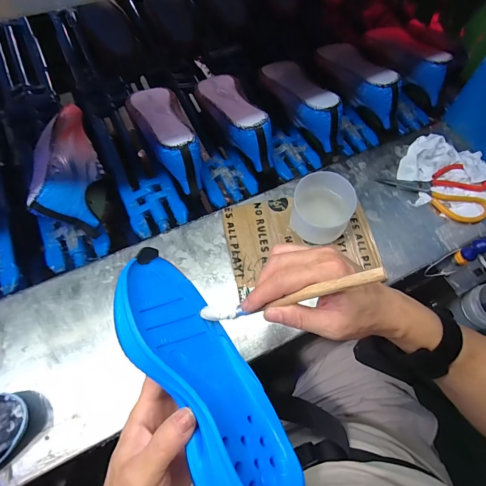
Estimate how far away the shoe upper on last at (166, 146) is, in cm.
57.5
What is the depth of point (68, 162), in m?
0.487
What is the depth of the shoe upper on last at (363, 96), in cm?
68.5
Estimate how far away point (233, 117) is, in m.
0.565
